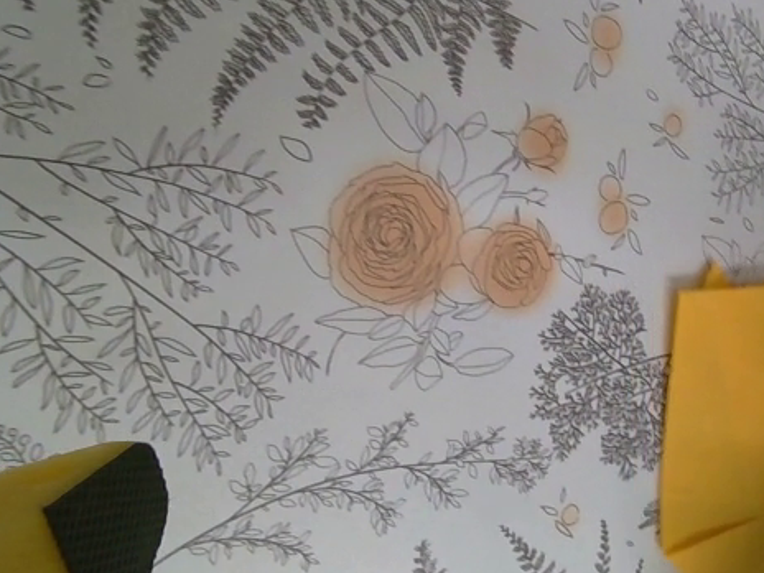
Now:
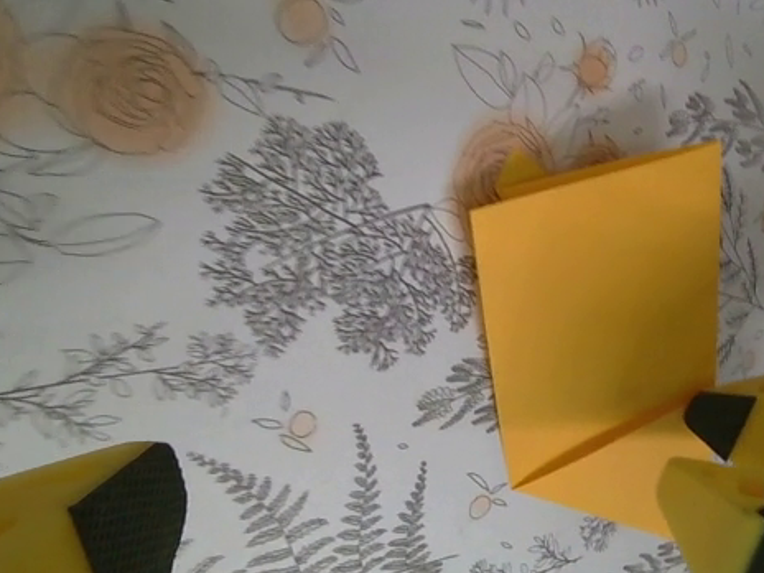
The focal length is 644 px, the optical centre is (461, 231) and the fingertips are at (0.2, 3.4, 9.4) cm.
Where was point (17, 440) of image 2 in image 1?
[413, 499]
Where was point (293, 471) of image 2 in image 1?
[559, 551]
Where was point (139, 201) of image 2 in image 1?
[504, 340]
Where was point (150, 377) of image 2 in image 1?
[490, 466]
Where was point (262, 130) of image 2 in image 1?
[580, 295]
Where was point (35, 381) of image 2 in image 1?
[429, 459]
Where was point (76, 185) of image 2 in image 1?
[474, 327]
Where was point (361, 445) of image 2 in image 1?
[603, 538]
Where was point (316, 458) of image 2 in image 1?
[574, 543]
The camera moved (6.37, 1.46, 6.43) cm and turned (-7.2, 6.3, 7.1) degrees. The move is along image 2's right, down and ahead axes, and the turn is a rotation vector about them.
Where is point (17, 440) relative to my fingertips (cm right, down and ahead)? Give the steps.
Match in image 1: (413, 499)
Lens distortion: small
Corrected for the turn = (413, 499) rotated by (7.2, -6.3, -7.1) degrees = (372, 419)
Disparity in x = 372 - 17 = 355 px
Pixels from centre = 372 - 461 = -89 px
Depth = (focal length * move right - pixels from centre * move ahead) / disparity = (644 * 6.37 - (-89) * 6.43) / 355 = (4102.28 - (-572.27)) / 355 = 4674.55 / 355 = 13.2 cm
Right of the camera = (x - centre x) * depth / focal length = (17 - 461) * 13.2 / 644 = -9.1 cm
Down from the camera = (y - centre y) * depth / focal length = (440 - 231) * 13.2 / 644 = 4.3 cm
Offset = (right, down, depth) - fingertips = (-9.1, 4.3, 13.2) - (0.2, 3.4, 9.4) = (-9.3, 0.9, 3.8) cm
Between the fingers? no
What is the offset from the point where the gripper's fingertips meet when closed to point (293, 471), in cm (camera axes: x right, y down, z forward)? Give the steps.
Match in image 1: (559, 551)
Lens distortion: small
Corrected for the turn = (559, 551) rotated by (7.2, -6.3, -7.1) degrees = (516, 443)
Disparity in x = 516 - 293 = 223 px
Pixels from centre = 516 - 461 = 55 px
Depth = (focal length * move right - pixels from centre * move ahead) / disparity = (644 * 6.37 - 55 * 6.43) / 223 = (4102.28 - 353.65) / 223 = 3748.63 / 223 = 16.8 cm
Right of the camera = (x - centre x) * depth / focal length = (293 - 461) * 16.8 / 644 = -4.4 cm
Down from the camera = (y - centre y) * depth / focal length = (471 - 231) * 16.8 / 644 = 6.3 cm
Offset = (right, down, depth) - fingertips = (-4.4, 6.3, 16.8) - (0.2, 3.4, 9.4) = (-4.6, 2.9, 7.4) cm
Between the fingers? no
